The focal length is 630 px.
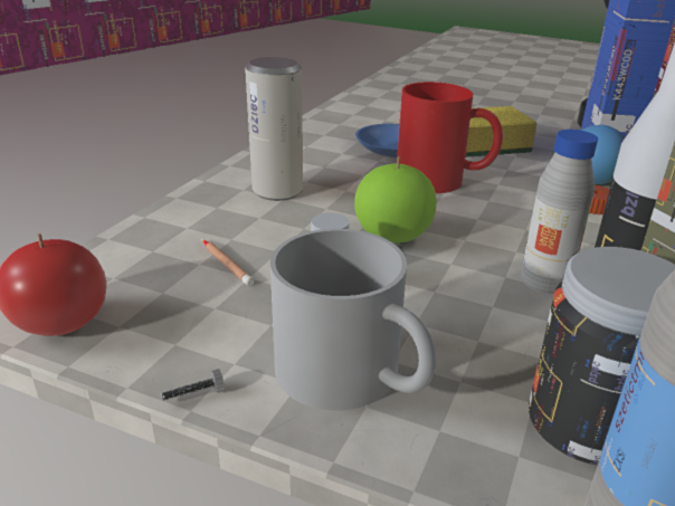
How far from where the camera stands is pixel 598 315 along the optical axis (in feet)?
1.02

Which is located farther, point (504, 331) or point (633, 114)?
point (633, 114)

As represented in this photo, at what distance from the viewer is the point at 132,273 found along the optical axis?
0.53 m

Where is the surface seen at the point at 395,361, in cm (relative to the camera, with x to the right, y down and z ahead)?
(3.7, 7.0, 40.1)

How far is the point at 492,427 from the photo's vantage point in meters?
0.38

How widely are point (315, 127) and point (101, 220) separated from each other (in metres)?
1.42

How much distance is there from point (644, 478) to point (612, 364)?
61 mm

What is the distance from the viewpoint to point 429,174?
0.66 m

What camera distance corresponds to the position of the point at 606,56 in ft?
2.43

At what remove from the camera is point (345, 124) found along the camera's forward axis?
0.86 meters

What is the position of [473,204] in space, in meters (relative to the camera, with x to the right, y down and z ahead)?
(0.143, -0.051, 0.651)

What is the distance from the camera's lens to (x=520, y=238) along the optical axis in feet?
1.94

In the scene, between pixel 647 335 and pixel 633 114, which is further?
pixel 633 114

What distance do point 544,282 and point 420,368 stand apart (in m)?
0.20

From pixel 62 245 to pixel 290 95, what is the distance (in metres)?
0.26

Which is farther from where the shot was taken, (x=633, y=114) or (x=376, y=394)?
(x=633, y=114)

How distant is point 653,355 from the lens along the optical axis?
0.25m
